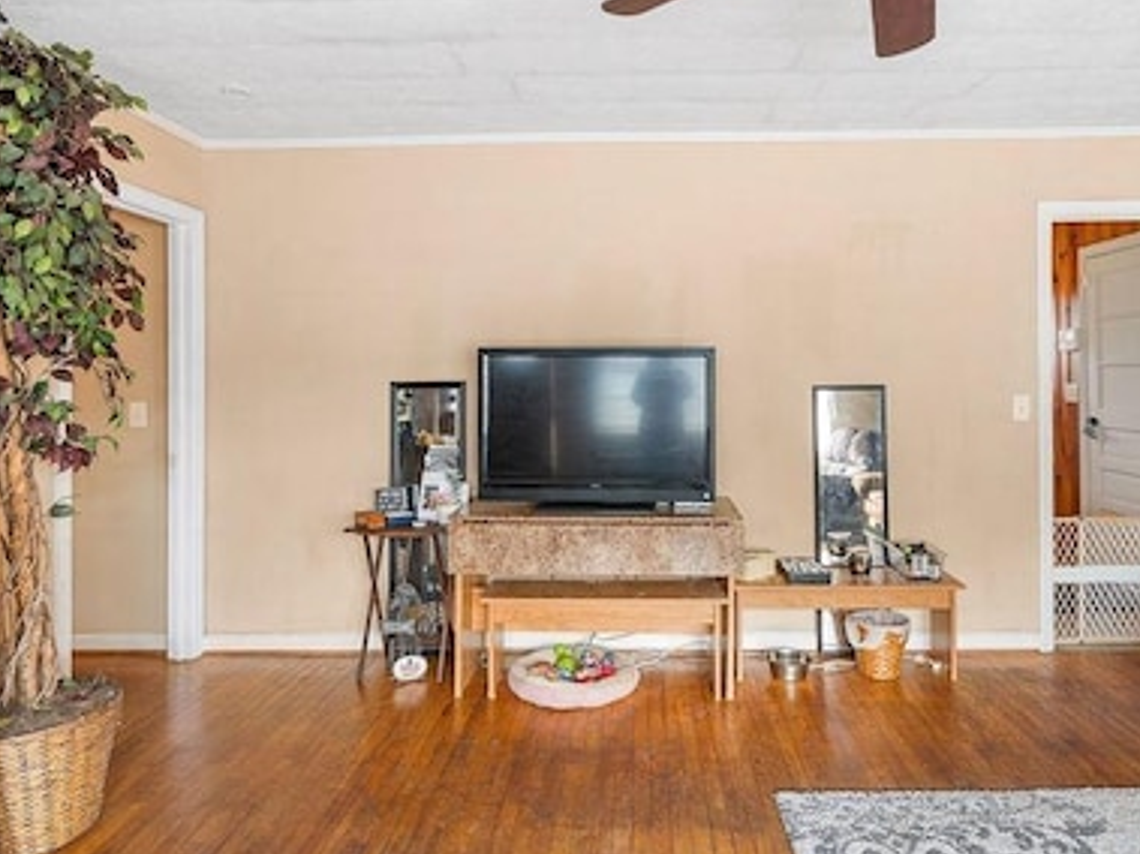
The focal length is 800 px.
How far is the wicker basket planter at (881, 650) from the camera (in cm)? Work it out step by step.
Edge pixels: (877, 610), (877, 681)
Actual size ≈ 30.7 cm
Size in pixels = 681 − 610 = 71 px
Depth = focal length × actual size / size in pixels = 800 × 30.7 / 71 = 345.9 cm
